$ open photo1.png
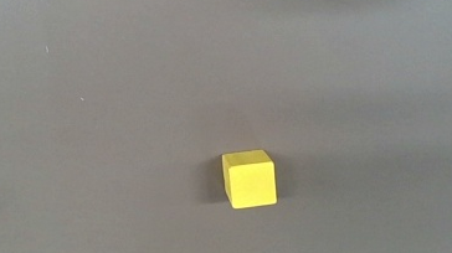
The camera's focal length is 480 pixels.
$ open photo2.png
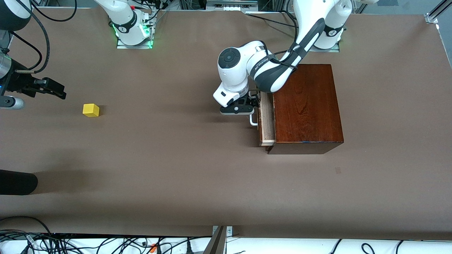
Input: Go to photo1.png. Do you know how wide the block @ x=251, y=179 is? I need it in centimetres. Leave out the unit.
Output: 5.6
